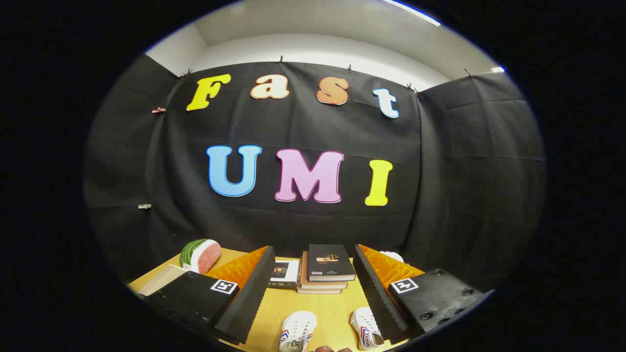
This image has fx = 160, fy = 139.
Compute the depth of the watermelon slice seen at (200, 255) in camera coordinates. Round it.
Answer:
47 centimeters.
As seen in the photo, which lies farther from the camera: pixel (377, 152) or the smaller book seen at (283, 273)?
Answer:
Pixel (377, 152).
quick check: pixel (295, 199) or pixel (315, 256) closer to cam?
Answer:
Pixel (315, 256).
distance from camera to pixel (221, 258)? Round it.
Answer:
64 centimeters.
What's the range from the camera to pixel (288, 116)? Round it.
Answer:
85 centimeters.
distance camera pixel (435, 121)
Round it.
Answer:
86 centimeters.
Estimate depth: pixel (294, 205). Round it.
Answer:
88 centimeters.
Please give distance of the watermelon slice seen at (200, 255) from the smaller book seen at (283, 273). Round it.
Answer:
36 centimeters.
